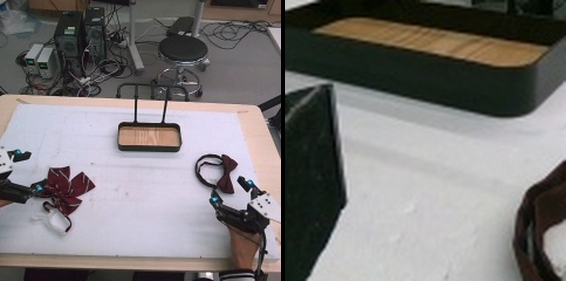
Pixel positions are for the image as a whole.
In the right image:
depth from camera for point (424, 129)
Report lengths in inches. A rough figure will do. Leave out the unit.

12

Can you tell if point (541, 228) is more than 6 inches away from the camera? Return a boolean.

true

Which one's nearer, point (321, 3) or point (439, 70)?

point (439, 70)

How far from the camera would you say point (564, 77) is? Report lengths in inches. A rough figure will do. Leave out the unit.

13

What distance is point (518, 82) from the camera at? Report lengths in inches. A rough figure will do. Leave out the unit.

11

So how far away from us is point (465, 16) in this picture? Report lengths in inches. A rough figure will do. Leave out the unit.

16

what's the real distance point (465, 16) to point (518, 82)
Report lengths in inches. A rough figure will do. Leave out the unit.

5

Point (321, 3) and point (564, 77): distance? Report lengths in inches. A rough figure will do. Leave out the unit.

8

